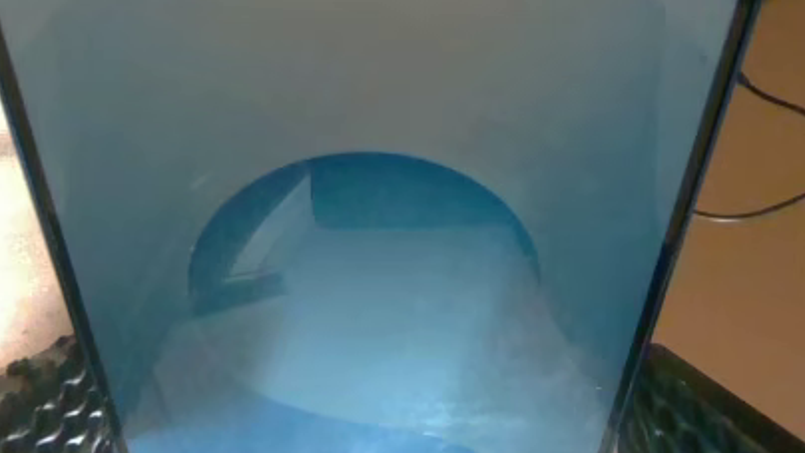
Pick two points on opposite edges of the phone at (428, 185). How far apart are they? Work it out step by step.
Actual size ≈ 7.6 cm
Opposite edges: (30, 185), (698, 185)
Size in pixels = 698 - 30 = 668 px
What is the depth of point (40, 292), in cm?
34.3
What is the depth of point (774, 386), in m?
0.764
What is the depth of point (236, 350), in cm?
8.6
